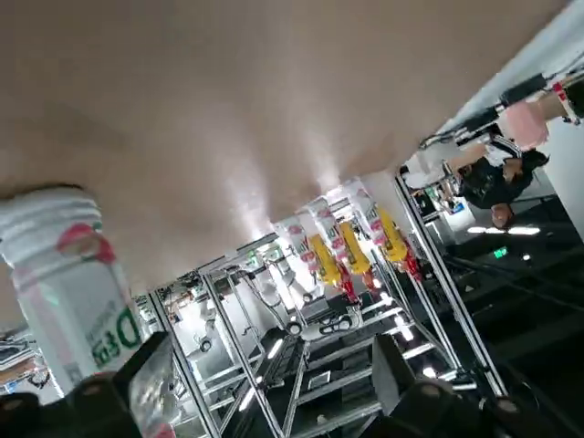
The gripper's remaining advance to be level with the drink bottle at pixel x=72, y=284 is 69 mm.
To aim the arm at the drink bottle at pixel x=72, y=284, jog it 135 mm to the left and 3 mm up.
